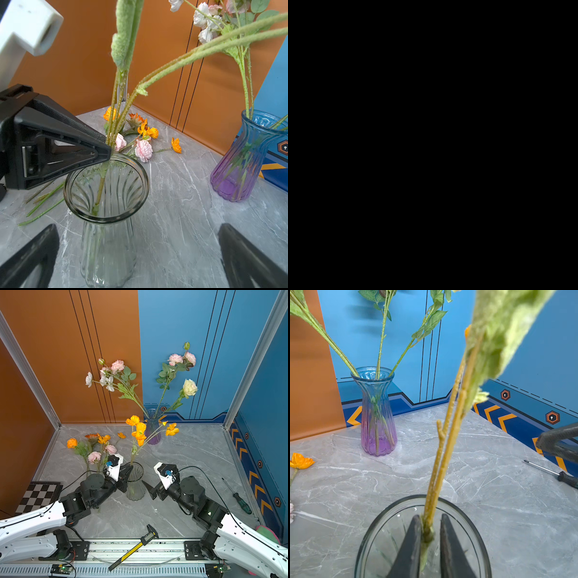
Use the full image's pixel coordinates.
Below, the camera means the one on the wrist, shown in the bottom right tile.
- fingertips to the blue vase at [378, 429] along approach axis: 33.8 cm
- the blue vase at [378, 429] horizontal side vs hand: left
